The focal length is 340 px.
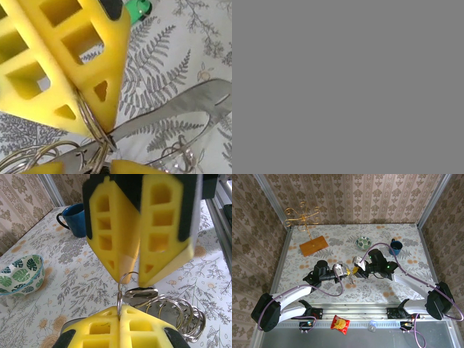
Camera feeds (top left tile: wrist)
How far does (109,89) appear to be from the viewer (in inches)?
4.14

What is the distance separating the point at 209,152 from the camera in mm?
274

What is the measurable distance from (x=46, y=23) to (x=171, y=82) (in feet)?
0.698

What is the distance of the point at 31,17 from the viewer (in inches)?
3.77

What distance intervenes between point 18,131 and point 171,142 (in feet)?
0.405

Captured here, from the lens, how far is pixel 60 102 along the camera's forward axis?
0.337 ft

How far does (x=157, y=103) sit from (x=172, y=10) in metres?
0.098

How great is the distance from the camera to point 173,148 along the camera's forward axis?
0.276 m

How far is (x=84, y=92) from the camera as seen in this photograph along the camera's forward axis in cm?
10.4

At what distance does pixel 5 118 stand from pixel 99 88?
204 millimetres

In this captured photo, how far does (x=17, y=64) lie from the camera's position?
9.8 centimetres

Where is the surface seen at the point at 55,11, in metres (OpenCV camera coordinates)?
(-0.018, -0.023, 0.100)

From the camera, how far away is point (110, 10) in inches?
3.90

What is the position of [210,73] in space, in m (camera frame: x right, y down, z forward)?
(0.080, -0.012, 0.301)

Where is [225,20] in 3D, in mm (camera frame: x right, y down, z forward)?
(101, -62, 323)

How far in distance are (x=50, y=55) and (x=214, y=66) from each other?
0.230 m

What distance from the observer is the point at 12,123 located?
28.7 centimetres
